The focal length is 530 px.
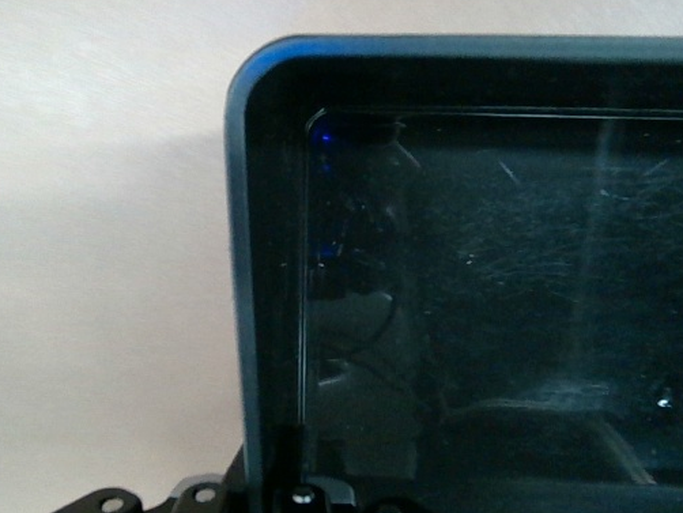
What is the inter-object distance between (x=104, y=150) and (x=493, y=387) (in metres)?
0.185

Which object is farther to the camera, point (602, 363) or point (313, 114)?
point (602, 363)

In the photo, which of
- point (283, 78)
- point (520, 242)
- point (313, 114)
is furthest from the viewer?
point (520, 242)

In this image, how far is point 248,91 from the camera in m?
0.099

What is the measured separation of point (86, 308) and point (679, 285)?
0.793 ft

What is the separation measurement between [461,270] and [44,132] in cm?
17.3

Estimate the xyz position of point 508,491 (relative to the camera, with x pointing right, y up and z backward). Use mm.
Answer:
(73, -103, -232)

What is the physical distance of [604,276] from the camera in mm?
210

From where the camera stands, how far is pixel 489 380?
0.222 meters

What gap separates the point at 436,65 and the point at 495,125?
9.4 cm

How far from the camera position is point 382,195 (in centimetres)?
20.0

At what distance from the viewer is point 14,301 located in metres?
0.219

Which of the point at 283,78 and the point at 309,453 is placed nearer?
the point at 283,78

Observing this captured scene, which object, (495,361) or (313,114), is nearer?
(313,114)

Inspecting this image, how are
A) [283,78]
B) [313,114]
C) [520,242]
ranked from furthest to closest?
1. [520,242]
2. [313,114]
3. [283,78]

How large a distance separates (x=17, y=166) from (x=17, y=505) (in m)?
0.165

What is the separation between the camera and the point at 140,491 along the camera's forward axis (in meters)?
0.241

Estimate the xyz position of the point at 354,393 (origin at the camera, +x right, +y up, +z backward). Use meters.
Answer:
(0.005, -0.057, -0.220)

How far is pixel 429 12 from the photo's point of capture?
192mm

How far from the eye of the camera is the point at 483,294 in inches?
8.34

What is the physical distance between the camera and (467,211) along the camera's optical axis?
0.665ft

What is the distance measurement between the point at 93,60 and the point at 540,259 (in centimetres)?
18.8

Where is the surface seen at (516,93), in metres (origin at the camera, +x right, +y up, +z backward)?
(0.048, 0.045, -0.149)
